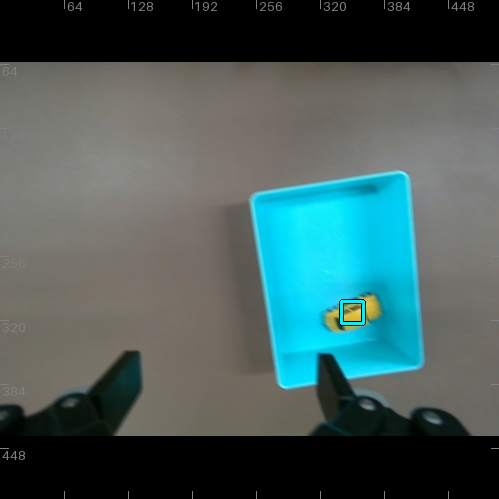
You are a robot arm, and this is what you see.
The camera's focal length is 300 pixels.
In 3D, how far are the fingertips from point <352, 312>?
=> approx 43.1 centimetres
